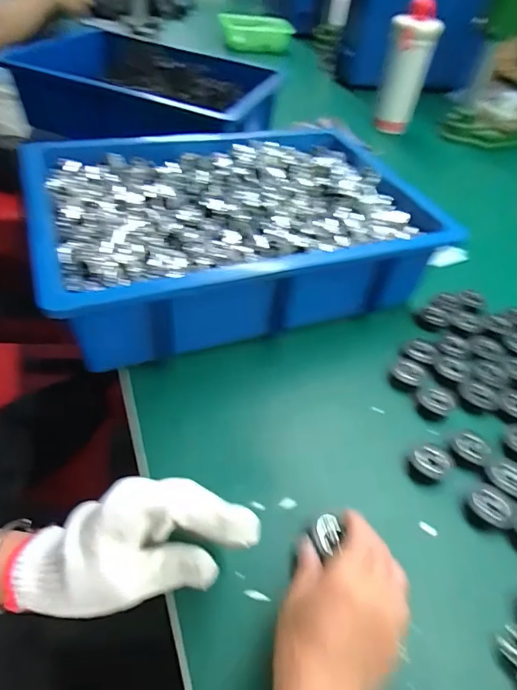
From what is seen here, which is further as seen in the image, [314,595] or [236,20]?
[236,20]

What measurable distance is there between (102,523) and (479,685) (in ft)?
0.935

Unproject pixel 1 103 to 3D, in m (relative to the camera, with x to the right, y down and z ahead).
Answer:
(-0.890, -0.835, 1.473)

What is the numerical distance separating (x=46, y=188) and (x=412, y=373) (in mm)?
484

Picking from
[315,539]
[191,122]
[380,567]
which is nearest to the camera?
[380,567]

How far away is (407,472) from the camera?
1.320 ft

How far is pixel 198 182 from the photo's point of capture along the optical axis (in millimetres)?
588

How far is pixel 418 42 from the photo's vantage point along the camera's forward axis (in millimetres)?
992

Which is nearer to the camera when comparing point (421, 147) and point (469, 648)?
point (469, 648)

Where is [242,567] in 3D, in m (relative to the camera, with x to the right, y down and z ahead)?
(-0.012, 0.170, 0.325)

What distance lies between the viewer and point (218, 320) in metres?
0.441

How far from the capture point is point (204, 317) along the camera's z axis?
1.401 feet

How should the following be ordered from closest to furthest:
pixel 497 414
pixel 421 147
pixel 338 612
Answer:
pixel 338 612 → pixel 497 414 → pixel 421 147

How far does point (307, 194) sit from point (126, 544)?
462 mm

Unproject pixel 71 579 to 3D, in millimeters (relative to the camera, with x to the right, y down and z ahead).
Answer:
(-116, 146, 264)

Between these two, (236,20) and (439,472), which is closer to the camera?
(439,472)

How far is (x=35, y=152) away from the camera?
0.551 meters

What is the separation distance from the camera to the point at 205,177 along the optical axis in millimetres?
584

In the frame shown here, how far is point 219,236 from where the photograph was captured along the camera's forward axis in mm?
524

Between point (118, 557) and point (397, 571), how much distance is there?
7.39 inches

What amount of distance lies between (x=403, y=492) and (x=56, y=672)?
43.5 centimetres

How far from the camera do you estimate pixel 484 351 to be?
0.511 meters

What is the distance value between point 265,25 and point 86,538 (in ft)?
6.552
